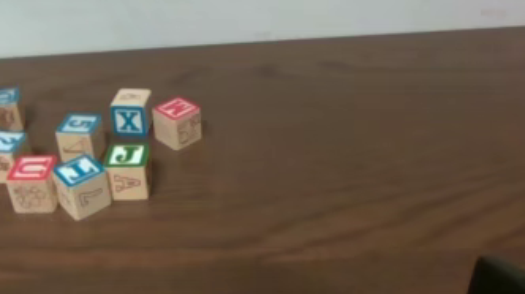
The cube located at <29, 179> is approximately 3.4 centimeters in width.
